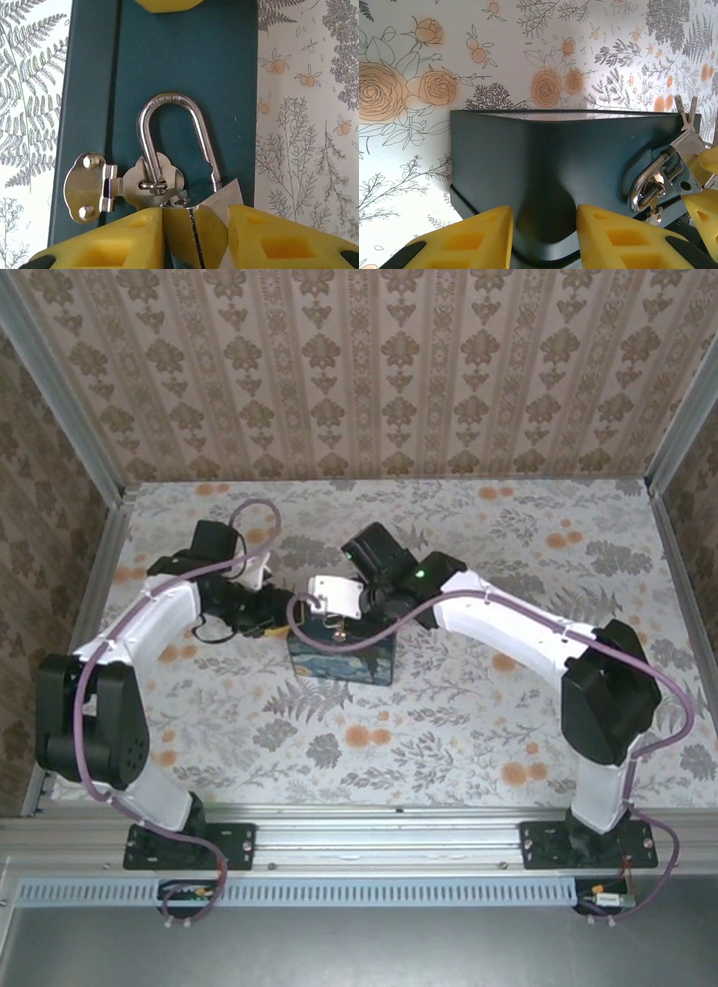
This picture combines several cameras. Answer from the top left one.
The lateral move that lines the hand up with the silver hasp at (95,187) is 3 cm to the left.
